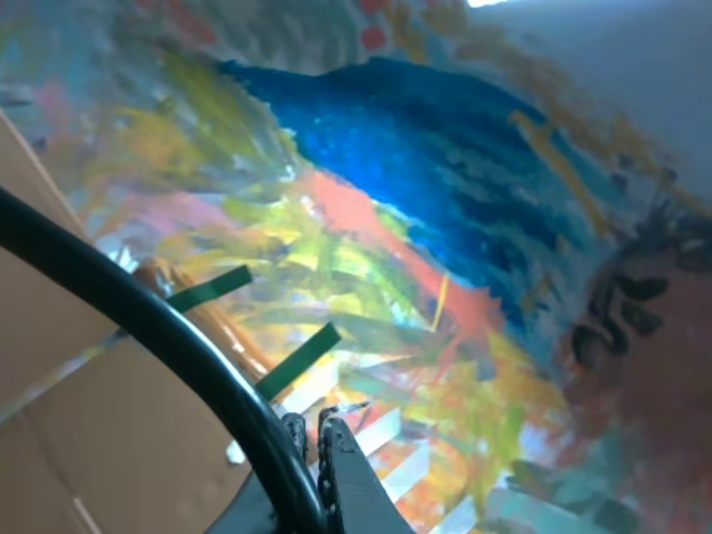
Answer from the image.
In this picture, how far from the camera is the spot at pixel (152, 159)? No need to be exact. It's 1.18 metres away.
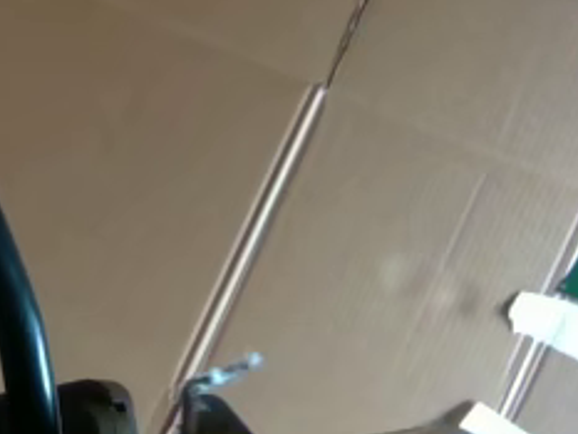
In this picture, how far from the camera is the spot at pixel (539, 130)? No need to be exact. It's 0.93 metres away.
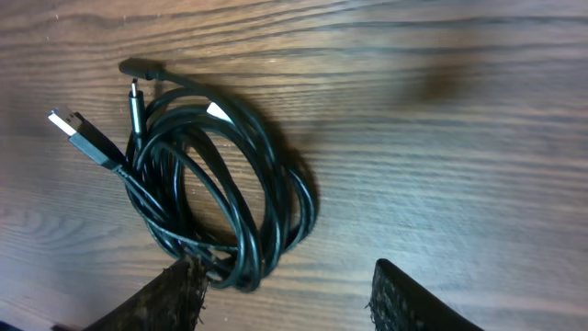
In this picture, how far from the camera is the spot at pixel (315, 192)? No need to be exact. It's 0.17 metres away.
